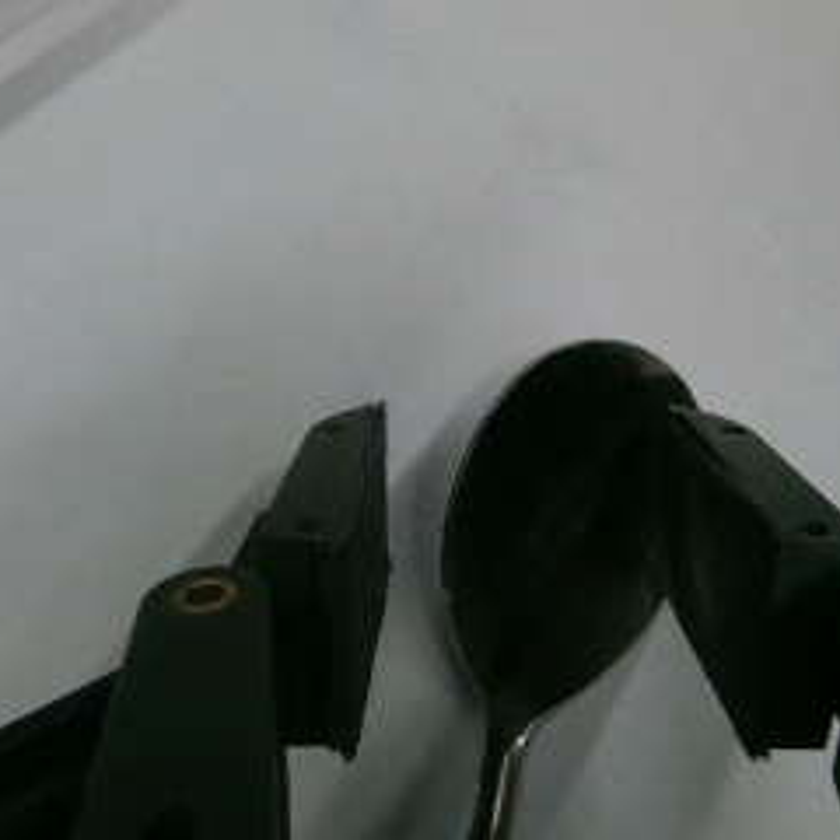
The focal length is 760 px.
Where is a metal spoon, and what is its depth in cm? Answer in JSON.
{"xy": [547, 533], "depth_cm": 9.5}
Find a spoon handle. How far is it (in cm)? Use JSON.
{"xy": [502, 740], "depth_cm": 10.0}
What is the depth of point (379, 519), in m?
0.091
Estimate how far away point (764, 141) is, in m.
0.153
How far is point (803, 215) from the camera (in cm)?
14.7
